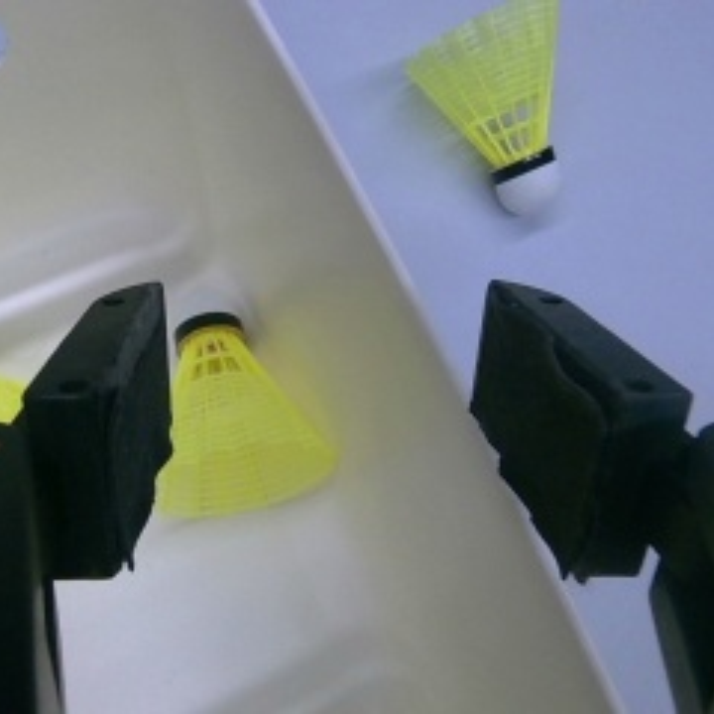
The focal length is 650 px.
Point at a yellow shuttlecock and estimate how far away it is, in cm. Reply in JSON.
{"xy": [251, 459], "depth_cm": 21.8}
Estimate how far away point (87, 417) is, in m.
0.077
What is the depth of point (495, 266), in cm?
28.3
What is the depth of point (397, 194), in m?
0.286
